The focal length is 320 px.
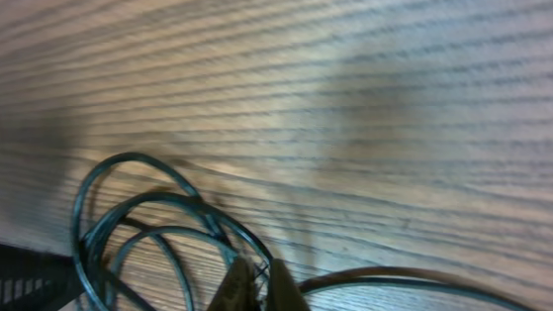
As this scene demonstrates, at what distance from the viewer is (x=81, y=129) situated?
196mm

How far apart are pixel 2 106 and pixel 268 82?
0.631 ft

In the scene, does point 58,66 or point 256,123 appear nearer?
point 256,123

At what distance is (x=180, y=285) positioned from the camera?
19.2 centimetres

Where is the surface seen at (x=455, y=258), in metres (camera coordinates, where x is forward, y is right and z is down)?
(0.147, 0.081, 0.046)

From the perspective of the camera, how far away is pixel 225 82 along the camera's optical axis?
0.164 m

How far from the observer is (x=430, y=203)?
14.6 cm

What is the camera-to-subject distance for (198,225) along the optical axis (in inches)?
7.19

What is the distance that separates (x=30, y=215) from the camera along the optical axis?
0.725 feet

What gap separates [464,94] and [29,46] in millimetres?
248

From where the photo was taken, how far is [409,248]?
0.152 m

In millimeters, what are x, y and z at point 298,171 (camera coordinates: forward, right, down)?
(161, 11, 8)

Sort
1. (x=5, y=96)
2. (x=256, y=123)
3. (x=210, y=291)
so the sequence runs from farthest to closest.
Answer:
(x=5, y=96) → (x=210, y=291) → (x=256, y=123)

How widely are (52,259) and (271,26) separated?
0.592 ft

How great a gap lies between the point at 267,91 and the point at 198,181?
0.208ft

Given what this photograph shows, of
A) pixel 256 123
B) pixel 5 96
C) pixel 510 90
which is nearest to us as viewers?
pixel 510 90

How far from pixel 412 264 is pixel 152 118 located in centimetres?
15.5

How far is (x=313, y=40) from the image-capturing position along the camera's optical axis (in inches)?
5.87

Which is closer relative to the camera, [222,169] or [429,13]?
[429,13]

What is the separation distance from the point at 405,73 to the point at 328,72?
33 millimetres

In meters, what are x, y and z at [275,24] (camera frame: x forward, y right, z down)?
(0.153, -0.001, -0.062)

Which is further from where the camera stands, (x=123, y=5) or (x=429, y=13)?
(x=123, y=5)

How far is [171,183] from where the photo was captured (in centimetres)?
18.3
